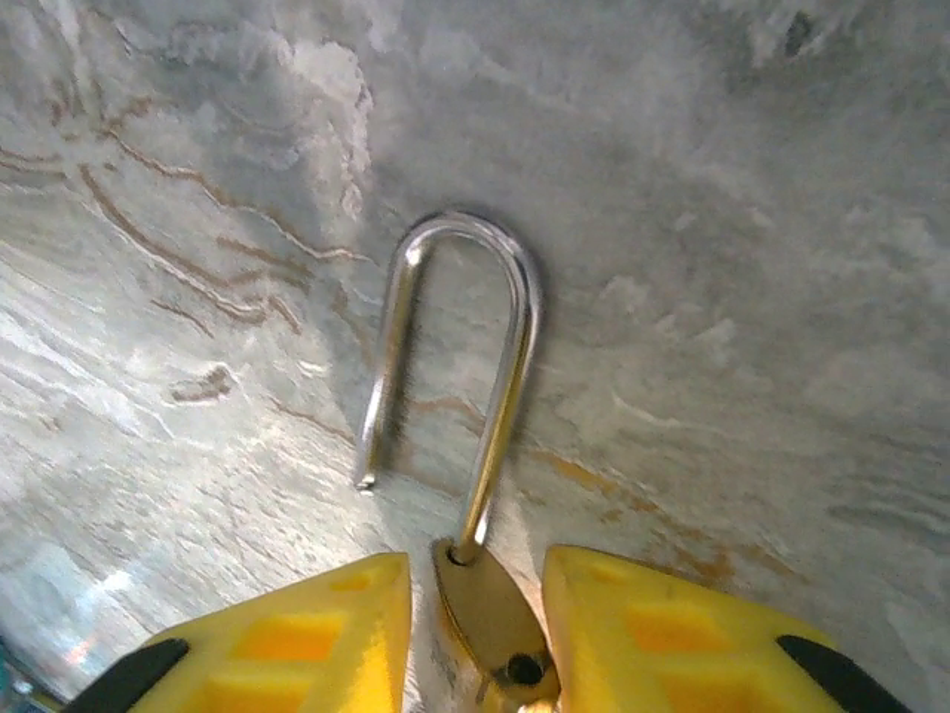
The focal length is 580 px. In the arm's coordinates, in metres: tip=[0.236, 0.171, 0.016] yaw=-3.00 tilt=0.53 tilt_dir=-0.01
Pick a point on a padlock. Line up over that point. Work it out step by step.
Padlock: pixel (496, 443)
Going straight down, the gripper lands at: (483, 576)
Offset right in the image ~ 0.001 m
Offset up in the image ~ 0.022 m
Image right, in the arm's axes = (cos(yaw), sin(yaw)) = (cos(-3.00), sin(-3.00)) = (-0.990, -0.141)
Image up, in the arm's axes = (-sin(yaw), cos(yaw)) = (0.141, -0.990)
Move = offset right * image right + offset up * image up = 0.001 * (-0.990, -0.141) + 0.022 * (0.141, -0.990) = (0.002, -0.022) m
Goal = tip + move = (0.236, 0.171) + (0.002, -0.022) = (0.238, 0.149) m
Length of the move = sqrt(0.002**2 + (-0.022)**2) = 0.022 m
Already lined up (within 0.02 m)? 0.022 >= 0.02, so no
